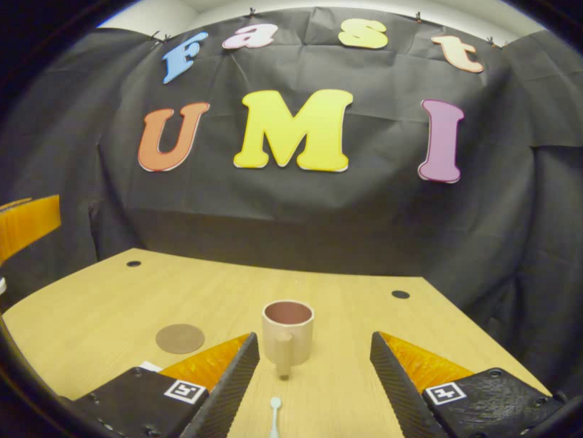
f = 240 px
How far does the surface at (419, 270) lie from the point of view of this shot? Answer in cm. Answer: 67.2
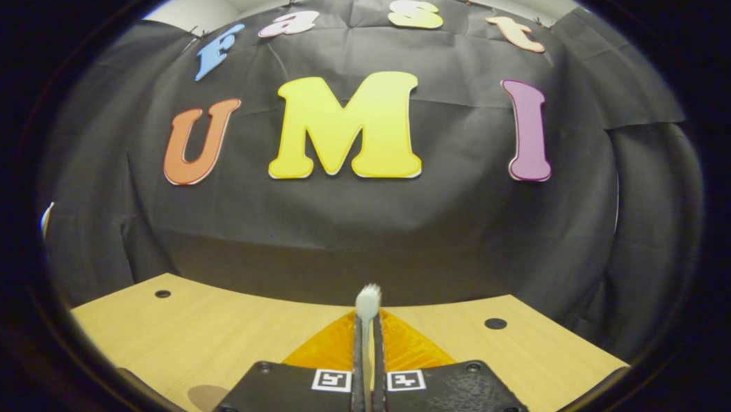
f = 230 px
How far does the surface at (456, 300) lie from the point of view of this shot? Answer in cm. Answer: 51.2
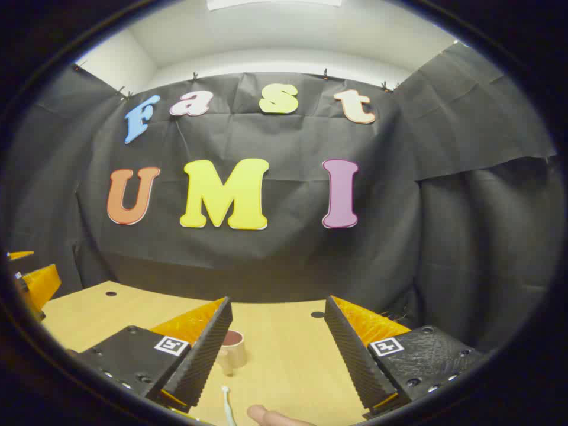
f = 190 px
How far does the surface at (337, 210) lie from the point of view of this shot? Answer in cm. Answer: 73.2
